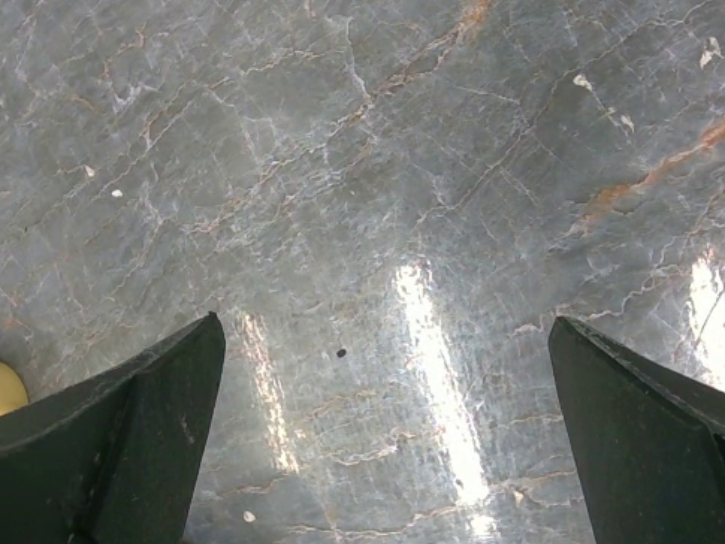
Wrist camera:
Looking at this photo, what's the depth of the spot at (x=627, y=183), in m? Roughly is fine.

0.23m

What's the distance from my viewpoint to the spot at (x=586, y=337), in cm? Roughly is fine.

12cm

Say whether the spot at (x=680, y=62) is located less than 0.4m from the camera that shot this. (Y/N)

Y

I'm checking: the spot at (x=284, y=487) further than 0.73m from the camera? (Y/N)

N

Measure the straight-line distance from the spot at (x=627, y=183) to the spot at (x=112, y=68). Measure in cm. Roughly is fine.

29cm

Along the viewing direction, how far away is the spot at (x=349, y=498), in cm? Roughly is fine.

31cm

